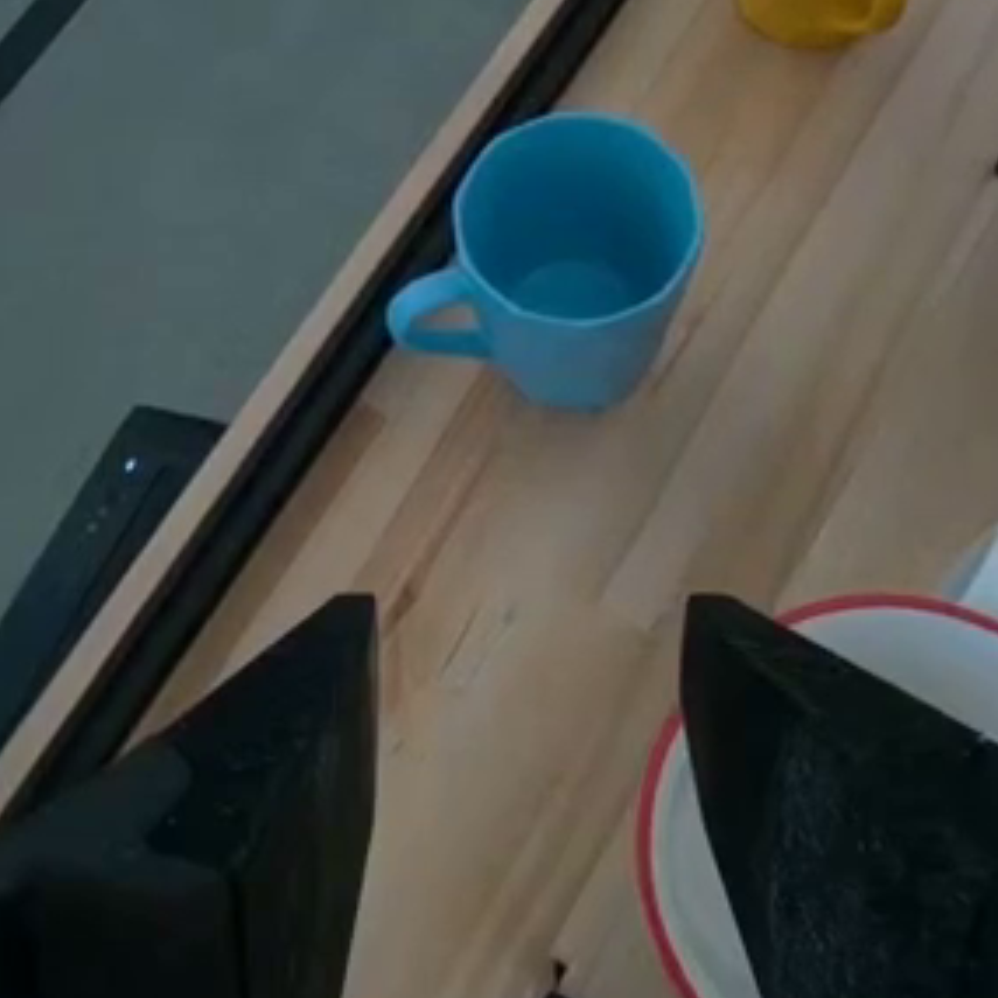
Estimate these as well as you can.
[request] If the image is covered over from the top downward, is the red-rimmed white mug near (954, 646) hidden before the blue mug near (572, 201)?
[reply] No
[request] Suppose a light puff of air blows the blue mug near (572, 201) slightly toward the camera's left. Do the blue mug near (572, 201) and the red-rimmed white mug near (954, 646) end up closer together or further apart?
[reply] Further apart
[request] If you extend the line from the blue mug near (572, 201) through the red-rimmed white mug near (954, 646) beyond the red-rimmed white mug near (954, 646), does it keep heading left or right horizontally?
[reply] Right
